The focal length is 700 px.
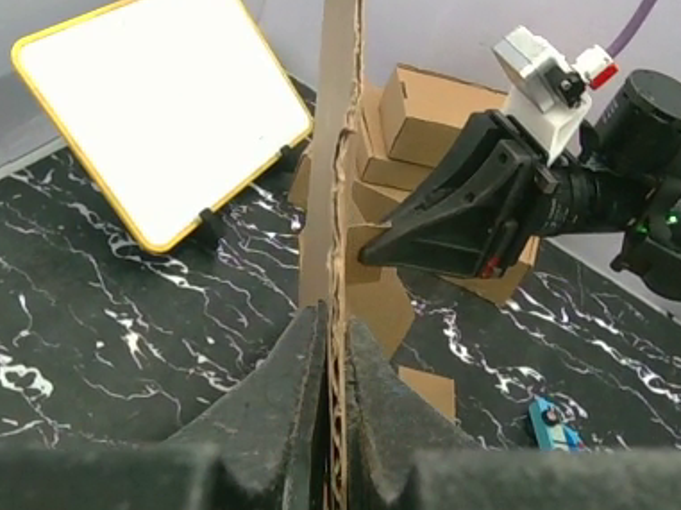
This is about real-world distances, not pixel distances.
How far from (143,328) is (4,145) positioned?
23.9 cm

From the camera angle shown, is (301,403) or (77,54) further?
(77,54)

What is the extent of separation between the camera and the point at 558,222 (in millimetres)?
468

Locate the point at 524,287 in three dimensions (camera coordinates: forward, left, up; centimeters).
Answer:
(78.4, -20.6, -3.6)

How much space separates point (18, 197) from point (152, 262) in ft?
0.454

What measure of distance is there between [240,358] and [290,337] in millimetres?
485

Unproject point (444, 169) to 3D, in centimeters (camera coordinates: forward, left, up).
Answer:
(46.2, -6.8, 5.7)

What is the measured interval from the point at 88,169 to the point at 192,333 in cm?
16.4

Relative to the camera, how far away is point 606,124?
1.506 feet

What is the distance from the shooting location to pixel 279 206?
0.747 metres

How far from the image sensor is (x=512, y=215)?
0.447 m

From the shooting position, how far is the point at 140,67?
650mm

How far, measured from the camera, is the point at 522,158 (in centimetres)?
42.2

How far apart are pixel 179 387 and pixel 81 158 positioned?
0.678 feet

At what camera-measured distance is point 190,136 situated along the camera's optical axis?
2.212ft

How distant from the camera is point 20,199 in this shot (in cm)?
64.2

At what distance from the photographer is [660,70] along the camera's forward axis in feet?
2.452

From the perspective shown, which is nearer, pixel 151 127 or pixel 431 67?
pixel 151 127

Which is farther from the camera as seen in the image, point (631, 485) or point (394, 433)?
point (394, 433)

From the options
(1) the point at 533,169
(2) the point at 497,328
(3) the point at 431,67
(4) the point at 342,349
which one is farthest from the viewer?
(3) the point at 431,67

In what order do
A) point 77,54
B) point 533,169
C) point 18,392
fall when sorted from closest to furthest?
point 533,169, point 18,392, point 77,54

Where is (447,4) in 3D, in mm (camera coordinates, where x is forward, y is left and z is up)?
(831, -128, 300)

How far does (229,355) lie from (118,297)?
0.354 feet
